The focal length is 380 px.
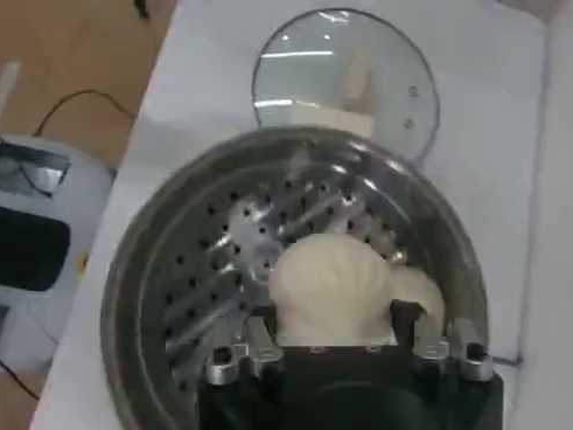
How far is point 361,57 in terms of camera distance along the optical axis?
502 mm

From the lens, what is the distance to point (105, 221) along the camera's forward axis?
0.516 m

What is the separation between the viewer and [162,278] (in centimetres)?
34.9

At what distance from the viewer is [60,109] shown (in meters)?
1.311

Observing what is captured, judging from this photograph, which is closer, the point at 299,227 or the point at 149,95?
the point at 299,227

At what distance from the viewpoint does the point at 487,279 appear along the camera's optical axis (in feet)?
1.717

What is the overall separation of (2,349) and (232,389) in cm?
105.8

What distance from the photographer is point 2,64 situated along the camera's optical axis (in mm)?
1335

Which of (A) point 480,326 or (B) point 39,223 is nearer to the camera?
(A) point 480,326

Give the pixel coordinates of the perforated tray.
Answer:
(210, 275)

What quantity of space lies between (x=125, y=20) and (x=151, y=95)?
1055mm

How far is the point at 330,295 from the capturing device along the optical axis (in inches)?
7.20

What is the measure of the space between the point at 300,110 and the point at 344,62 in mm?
294

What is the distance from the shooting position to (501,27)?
0.622 metres

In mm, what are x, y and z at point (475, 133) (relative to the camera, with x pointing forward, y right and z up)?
(573, 296, 127)

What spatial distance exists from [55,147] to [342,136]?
0.980 meters

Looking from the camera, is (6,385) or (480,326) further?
(6,385)

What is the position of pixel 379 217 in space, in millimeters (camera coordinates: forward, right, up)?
(378, 95, -3)
